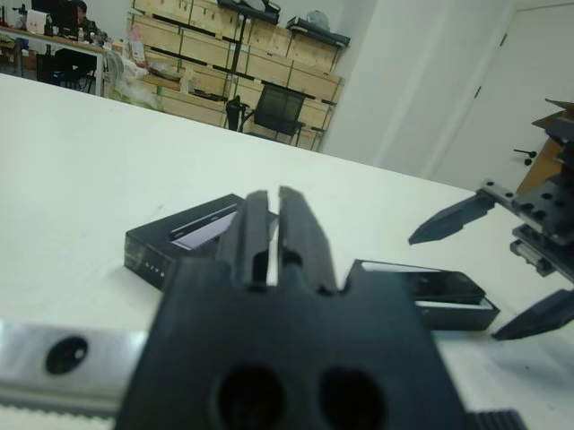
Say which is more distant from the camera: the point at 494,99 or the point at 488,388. The point at 494,99.
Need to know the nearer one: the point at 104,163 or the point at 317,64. The point at 104,163.
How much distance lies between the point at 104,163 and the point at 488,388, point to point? Approx. 1.3 feet.
